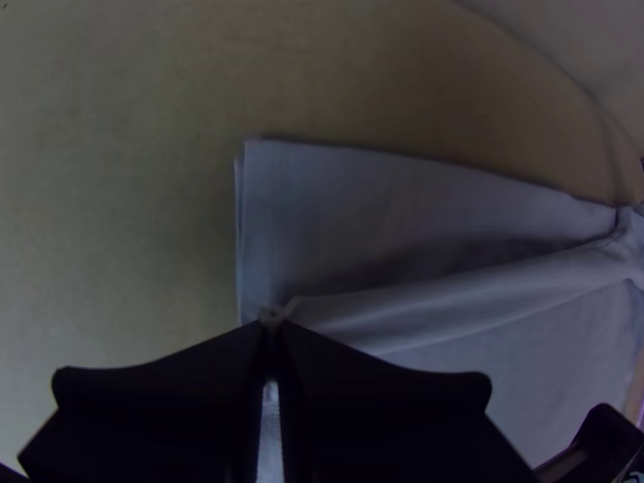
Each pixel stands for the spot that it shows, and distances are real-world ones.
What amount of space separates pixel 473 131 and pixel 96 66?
0.274 m

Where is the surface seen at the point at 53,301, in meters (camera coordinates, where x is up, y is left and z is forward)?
(-0.032, 0.135, 0.111)

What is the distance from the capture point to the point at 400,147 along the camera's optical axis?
181 millimetres

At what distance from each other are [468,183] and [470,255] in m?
0.046

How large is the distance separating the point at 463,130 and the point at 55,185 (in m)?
0.270

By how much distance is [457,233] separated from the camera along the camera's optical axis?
178 mm

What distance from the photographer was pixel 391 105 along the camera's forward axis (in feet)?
0.613

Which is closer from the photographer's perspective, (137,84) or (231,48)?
(137,84)

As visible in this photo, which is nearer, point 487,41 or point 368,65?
point 368,65

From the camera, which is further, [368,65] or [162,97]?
[368,65]

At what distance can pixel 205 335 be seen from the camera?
132 mm

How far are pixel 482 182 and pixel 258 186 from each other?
0.485 feet

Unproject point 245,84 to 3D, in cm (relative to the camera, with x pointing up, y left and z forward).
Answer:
(9.3, 4.2, 16.2)

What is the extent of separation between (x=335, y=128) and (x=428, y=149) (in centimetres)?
6.4

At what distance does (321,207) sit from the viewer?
0.155 meters

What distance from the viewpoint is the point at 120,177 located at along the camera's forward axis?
13.3cm

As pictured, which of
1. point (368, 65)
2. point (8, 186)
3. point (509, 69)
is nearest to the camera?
point (8, 186)

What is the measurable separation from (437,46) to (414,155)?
134 mm

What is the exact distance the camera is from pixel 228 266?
141mm

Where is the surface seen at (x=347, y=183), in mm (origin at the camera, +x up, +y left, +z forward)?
(30, -14, 160)

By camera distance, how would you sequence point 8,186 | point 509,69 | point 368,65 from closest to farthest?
point 8,186, point 368,65, point 509,69

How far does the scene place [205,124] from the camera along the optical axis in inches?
5.94

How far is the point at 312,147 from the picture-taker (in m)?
0.158
